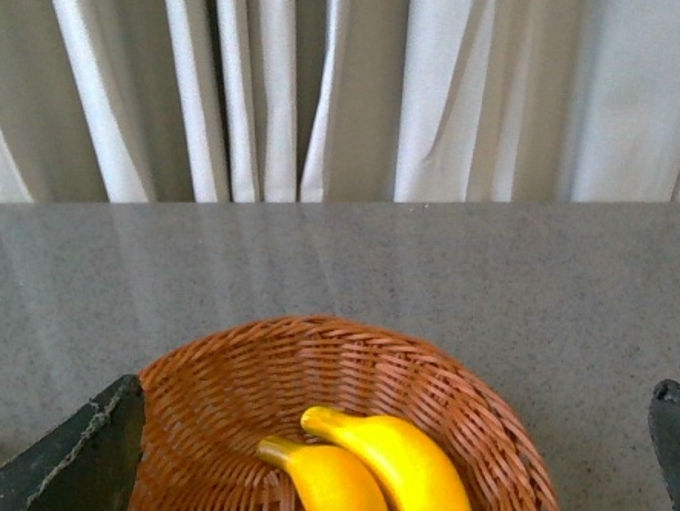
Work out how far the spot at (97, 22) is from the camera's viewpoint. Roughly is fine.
Roughly 55cm.
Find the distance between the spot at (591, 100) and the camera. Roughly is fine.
Roughly 57cm.
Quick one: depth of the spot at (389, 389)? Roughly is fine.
Roughly 36cm.
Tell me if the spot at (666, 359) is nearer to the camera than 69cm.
Yep.
